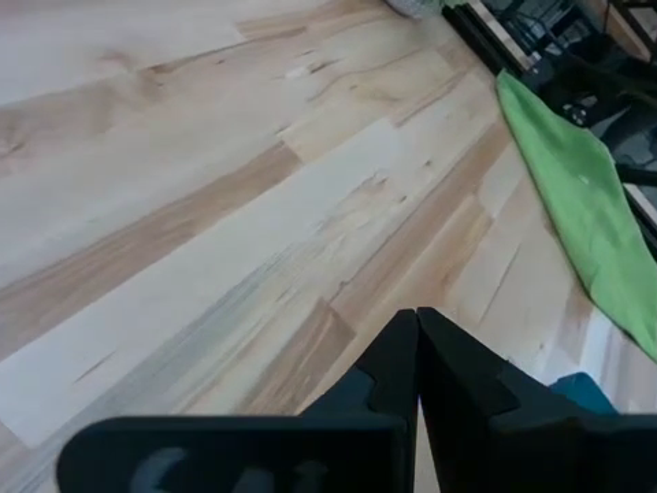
How far away from the viewer does the surface at column 609, row 218 sit?
1) 100.7 centimetres
2) 41.7 centimetres
3) 64.8 centimetres
4) 156.5 centimetres
Answer: 3
Camera distance of the surface at column 148, row 291?
1) 44.7 centimetres
2) 70.8 centimetres
3) 28.2 centimetres
4) 17.8 centimetres
Answer: 3
What depth would a depth sensor at the camera report for the surface at column 185, row 362?
1) 17.0 centimetres
2) 27.3 centimetres
3) 10.5 centimetres
Answer: 2
Tell me how far into the scene the surface at column 305, row 362 sits, measured from the camera.
1) 11.1 centimetres
2) 31.1 centimetres
3) 6.7 centimetres
4) 18.6 centimetres
Answer: 2
Compared with the surface at column 169, row 37, is the surface at column 65, row 82 farther from the camera?
1) Yes
2) No
Answer: 2
Estimate the camera's range to the surface at column 19, row 304.
1) 24.7 centimetres
2) 11.6 centimetres
Answer: 1
